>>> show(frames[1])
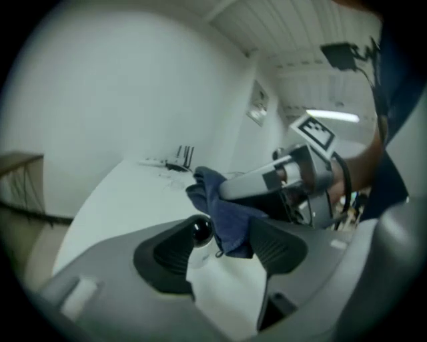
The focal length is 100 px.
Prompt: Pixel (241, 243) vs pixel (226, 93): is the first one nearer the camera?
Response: yes

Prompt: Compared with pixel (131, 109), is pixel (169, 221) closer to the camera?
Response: yes

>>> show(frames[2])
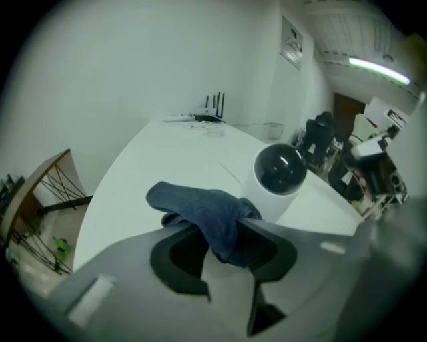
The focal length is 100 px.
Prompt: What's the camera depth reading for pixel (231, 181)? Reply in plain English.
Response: The depth is 21.2 cm.

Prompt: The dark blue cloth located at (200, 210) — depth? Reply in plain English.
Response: Roughly 9.0 cm.

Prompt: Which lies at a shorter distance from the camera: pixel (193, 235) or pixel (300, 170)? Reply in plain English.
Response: Pixel (193, 235) is closer to the camera.

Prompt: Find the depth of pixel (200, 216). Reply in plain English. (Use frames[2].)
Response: Estimated at 8.8 cm.

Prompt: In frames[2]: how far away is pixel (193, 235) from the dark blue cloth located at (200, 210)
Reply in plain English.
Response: Around 2.4 cm.

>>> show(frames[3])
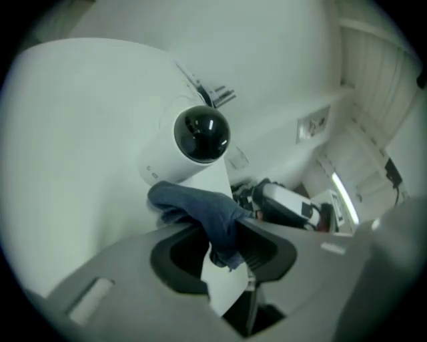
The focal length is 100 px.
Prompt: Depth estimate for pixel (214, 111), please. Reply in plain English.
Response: Pixel (214, 111) sits about 9.3 cm away.

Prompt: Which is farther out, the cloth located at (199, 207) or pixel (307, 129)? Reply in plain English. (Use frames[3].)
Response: Pixel (307, 129) is deeper.

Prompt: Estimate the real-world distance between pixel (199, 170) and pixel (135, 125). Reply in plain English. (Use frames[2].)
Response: Roughly 86.7 cm.

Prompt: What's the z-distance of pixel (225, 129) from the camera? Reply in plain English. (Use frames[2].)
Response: Depth: 57.2 cm.

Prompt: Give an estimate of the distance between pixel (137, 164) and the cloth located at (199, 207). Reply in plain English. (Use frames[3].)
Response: Looks like 8.9 cm.

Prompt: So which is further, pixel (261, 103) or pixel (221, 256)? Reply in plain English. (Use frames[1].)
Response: I think pixel (261, 103).

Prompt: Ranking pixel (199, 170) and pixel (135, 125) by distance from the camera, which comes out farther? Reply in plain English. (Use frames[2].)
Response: Pixel (135, 125), by depth.

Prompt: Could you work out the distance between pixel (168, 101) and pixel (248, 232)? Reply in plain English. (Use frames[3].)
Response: I get 32.0 cm.

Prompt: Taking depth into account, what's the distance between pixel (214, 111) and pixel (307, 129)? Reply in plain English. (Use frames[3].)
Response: approx 156.2 cm

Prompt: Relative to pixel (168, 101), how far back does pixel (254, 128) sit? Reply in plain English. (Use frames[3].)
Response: Something like 84.3 cm.

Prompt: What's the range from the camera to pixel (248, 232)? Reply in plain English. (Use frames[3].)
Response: Close to 7.8 cm.

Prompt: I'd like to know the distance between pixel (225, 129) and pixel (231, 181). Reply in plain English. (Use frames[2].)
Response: About 45.0 cm, straight-line.

